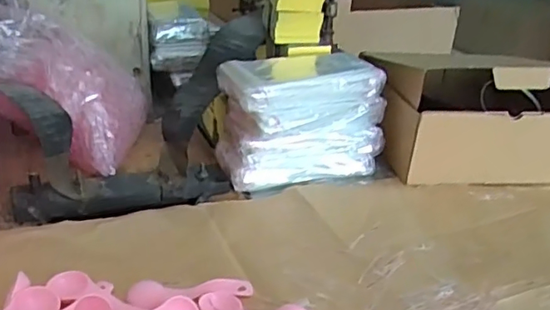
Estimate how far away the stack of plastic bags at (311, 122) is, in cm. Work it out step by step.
Edge pixels: (218, 140), (384, 140)
True size ≈ 21.3 cm
Size in pixels = 384 − 218 = 166 px
Focal length ≈ 550 px
Depth = focal length × true size ÷ size in pixels = 550 × 21.3 ÷ 166 = 70.6 cm
